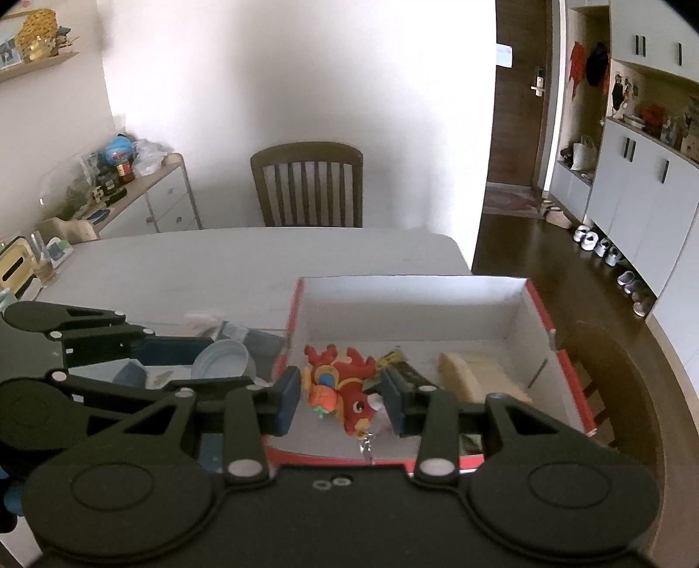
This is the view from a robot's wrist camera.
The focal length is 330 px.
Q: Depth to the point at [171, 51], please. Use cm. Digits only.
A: 87.2
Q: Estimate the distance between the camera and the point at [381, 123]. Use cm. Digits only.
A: 108.2
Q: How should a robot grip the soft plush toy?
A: Gently, around its body
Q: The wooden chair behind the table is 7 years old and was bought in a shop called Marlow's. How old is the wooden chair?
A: 7 years
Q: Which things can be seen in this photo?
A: Table, chair, open box, plush toy, cabinets, shoes, door
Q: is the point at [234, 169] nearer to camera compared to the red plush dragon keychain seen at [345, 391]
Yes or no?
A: no
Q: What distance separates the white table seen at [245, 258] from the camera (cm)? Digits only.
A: 60.4
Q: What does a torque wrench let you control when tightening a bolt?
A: It lets you control how much twisting force is applied to the bolt.
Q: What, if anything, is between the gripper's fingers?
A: A red plush toy with a metal clasp is between the gripper's fingers.
